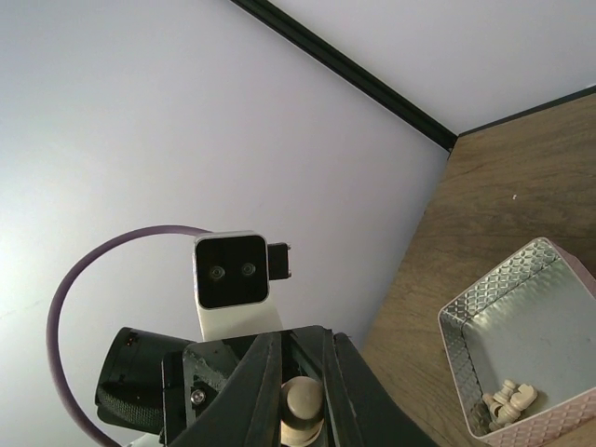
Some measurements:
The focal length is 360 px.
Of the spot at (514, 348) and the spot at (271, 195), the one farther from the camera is the spot at (271, 195).
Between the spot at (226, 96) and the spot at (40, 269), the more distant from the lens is the spot at (226, 96).
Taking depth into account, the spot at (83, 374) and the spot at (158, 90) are 52.5 centimeters apart.
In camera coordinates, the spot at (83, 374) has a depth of 62.5 centimeters.
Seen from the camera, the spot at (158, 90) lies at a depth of 67.4 centimeters.
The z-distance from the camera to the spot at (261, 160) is 72.9 centimeters.
